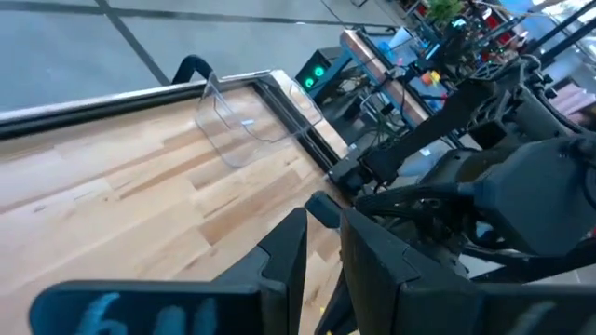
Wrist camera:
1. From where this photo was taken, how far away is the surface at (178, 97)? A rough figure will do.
61 centimetres
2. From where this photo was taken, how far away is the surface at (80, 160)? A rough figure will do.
44 centimetres
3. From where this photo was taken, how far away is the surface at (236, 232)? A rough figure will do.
53 centimetres
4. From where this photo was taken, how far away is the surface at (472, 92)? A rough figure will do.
47 centimetres
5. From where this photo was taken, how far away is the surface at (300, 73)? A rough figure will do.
240 centimetres
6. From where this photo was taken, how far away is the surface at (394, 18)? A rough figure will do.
524 centimetres
